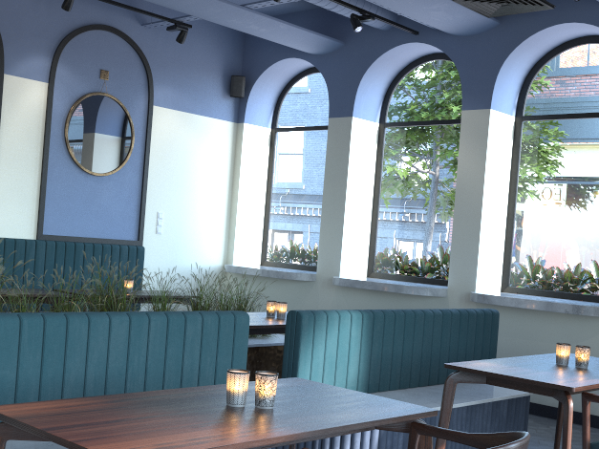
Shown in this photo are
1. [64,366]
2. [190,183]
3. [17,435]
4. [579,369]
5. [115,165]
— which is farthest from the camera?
[190,183]

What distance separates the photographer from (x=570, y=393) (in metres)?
4.35

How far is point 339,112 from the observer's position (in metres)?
9.08

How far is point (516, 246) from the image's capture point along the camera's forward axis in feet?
26.9

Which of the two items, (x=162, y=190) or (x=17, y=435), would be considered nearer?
(x=17, y=435)

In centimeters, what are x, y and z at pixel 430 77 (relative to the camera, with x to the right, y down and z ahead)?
(135, -152, 896)

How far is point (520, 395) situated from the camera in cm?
562

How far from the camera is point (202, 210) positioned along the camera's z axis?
32.0 feet

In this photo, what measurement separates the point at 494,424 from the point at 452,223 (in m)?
3.49

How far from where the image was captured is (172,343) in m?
3.93

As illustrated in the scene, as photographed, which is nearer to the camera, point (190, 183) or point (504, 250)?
point (504, 250)

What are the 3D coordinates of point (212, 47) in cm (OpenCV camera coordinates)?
(-100, -204, 975)

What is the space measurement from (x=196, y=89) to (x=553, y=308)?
467cm

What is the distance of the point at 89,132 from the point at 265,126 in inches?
97.7

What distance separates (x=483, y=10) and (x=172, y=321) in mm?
4728

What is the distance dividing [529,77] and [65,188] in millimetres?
4626

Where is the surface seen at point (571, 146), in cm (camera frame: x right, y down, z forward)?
(247, -71, 791)

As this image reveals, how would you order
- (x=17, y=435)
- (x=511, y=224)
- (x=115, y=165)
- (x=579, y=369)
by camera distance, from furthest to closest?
(x=115, y=165) > (x=511, y=224) > (x=579, y=369) > (x=17, y=435)

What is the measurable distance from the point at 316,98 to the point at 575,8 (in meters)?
3.34

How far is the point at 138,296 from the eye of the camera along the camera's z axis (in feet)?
23.9

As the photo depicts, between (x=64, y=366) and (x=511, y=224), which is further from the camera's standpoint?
(x=511, y=224)

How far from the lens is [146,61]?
355 inches

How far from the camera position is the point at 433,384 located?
5643 millimetres
